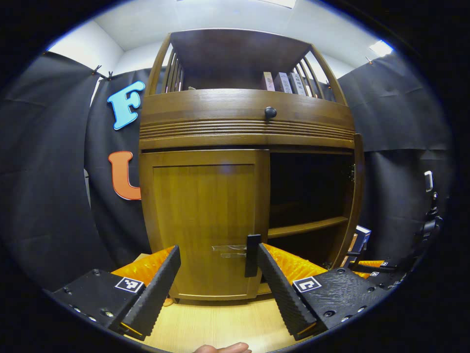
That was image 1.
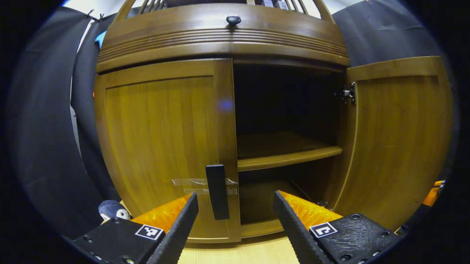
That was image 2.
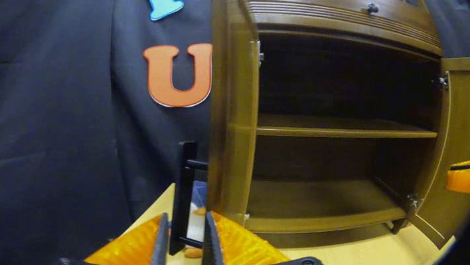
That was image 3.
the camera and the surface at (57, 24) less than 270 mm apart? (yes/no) no
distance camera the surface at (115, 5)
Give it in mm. 681 mm or so.
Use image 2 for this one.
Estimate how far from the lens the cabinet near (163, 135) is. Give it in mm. Approximately 230 mm.
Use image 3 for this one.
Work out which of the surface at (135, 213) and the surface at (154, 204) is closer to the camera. The surface at (154, 204).
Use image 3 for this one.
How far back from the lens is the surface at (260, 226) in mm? Maybe 480 mm.
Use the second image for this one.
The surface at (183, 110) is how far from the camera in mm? Estimated at 225 mm.
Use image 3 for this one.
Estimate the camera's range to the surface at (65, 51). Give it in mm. 510 mm.
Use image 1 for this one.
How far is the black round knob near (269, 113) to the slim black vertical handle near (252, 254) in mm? 324 mm or so.
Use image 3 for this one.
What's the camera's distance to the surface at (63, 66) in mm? Its depth is about 514 mm.
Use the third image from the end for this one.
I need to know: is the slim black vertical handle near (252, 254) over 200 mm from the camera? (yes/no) yes
